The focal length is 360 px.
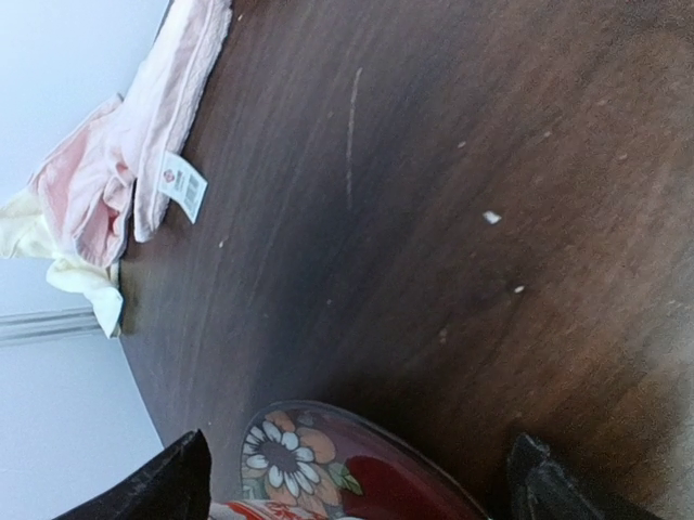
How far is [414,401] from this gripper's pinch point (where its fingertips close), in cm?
3.2

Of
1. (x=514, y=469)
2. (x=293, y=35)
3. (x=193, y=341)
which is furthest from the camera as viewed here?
(x=193, y=341)

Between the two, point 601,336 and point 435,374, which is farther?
point 435,374

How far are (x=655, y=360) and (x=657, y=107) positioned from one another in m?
0.06

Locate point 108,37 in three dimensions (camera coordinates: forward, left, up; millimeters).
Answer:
(272, 264, 249)

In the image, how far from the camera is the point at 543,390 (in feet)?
0.29

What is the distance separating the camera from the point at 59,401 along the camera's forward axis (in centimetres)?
34.5

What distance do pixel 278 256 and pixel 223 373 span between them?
9.3 centimetres

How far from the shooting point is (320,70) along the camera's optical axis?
0.456 feet

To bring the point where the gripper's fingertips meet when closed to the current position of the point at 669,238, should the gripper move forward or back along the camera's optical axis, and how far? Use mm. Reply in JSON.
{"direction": "back", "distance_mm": 28}

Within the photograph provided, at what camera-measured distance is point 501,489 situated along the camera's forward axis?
0.10 m

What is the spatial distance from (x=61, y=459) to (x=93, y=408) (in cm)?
8.8

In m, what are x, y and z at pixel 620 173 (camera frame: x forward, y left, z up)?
(0.073, -0.066, 0.024)

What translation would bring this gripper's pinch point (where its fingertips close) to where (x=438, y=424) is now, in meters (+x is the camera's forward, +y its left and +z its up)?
(0.019, -0.026, 0.002)

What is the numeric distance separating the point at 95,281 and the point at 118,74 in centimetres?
23.8

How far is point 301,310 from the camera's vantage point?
15.3 centimetres

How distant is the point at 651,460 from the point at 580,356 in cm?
3.8

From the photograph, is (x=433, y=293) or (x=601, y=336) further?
(x=433, y=293)

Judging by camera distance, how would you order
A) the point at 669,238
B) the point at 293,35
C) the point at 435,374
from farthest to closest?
the point at 293,35 > the point at 435,374 > the point at 669,238

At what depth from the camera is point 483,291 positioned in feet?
0.33

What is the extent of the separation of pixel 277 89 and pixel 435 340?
0.13 m

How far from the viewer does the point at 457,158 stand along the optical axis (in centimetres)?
10.3

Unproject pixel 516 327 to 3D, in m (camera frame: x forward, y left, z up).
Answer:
(0.094, -0.045, -0.016)

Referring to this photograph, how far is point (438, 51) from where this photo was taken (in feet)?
0.34

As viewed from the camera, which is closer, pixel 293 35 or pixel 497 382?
pixel 497 382

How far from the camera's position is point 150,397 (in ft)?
1.10

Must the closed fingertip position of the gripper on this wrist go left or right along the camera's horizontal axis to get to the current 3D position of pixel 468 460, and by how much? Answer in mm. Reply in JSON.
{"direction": "right", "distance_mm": 35}
